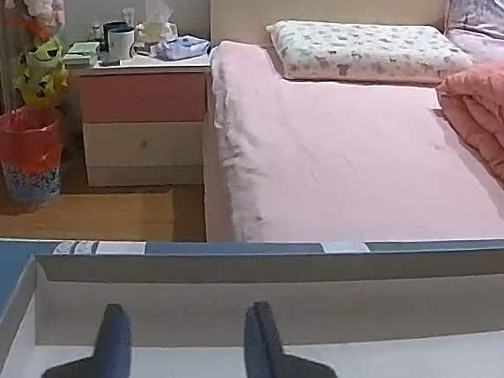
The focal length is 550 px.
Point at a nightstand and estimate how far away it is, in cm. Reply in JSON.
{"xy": [142, 107], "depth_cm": 183.9}
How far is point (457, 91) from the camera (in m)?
1.311
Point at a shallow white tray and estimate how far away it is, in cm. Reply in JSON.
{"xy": [438, 340], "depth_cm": 23.4}
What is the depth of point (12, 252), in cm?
30.9
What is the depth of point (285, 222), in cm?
94.2
